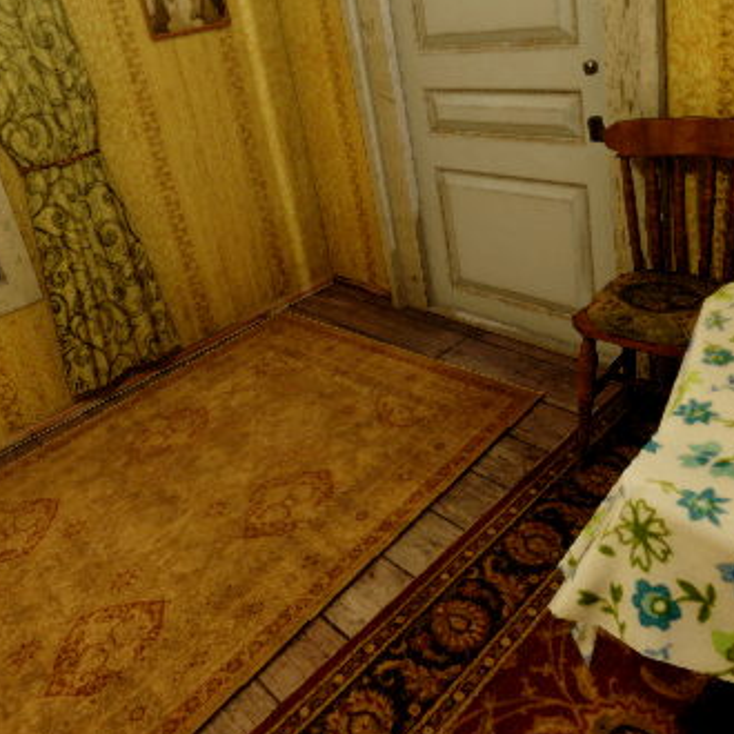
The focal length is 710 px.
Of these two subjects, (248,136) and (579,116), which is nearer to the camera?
(579,116)

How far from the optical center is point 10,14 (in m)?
2.59

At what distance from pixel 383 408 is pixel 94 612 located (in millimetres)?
1234

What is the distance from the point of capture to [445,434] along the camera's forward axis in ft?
9.13

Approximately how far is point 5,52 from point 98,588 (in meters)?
1.97

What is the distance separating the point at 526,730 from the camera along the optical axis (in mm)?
1821

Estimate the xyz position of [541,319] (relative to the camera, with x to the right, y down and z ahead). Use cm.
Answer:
(79, -23, 318)

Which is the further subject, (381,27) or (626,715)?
(381,27)

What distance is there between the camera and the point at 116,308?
328 cm

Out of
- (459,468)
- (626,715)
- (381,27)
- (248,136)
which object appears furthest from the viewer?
(248,136)

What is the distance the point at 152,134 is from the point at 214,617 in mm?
2100

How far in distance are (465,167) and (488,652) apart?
1.93 meters

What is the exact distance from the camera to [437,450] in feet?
8.91

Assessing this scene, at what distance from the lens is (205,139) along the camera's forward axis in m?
3.39

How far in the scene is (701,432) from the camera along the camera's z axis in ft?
4.04

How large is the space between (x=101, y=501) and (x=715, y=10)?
2699mm

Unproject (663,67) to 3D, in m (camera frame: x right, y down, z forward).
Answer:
(0.97, -0.97, 2.13)

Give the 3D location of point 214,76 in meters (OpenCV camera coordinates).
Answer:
(-0.75, -1.43, 3.31)

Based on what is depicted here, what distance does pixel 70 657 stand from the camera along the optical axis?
2249 millimetres

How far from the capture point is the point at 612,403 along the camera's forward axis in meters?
2.76

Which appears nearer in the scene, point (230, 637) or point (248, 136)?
point (230, 637)

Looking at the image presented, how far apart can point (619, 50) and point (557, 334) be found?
131 cm

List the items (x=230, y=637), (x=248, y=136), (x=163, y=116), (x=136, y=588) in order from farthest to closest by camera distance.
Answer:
(x=248, y=136), (x=163, y=116), (x=136, y=588), (x=230, y=637)
